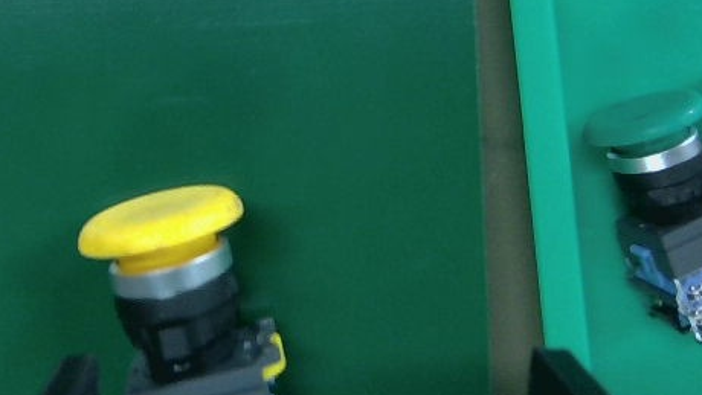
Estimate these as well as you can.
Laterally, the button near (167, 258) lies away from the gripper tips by 3.2cm to the left.
